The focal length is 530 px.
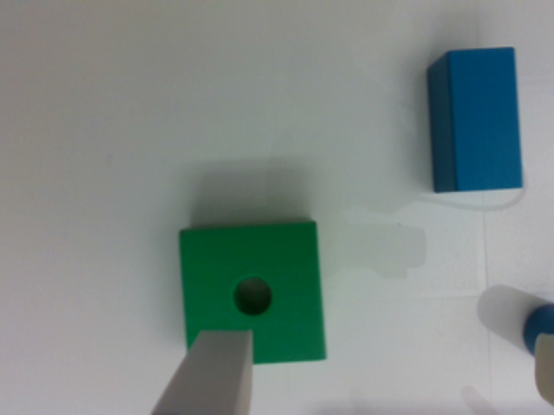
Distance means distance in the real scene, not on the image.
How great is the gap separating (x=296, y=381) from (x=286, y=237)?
0.078 metres

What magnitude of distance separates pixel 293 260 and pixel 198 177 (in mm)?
65

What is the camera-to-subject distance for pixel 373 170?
254 mm

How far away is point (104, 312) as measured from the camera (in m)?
0.256

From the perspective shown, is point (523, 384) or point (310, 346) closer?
point (310, 346)

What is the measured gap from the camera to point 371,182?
0.833 feet

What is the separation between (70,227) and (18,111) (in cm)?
6.0

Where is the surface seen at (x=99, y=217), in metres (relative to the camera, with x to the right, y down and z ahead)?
(-0.085, 0.005, 0.255)

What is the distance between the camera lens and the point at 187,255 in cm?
22.7

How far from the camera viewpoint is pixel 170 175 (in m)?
0.254

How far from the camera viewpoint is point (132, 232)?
0.255 metres

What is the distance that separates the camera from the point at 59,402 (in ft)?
0.845

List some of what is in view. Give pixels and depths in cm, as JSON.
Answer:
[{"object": "green block", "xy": [253, 291], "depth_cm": 24.6}]

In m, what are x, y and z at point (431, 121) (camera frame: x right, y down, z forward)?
(0.072, -0.040, 0.251)

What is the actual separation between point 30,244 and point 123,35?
109mm

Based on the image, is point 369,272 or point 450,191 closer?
point 450,191

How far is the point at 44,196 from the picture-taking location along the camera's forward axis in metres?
0.255
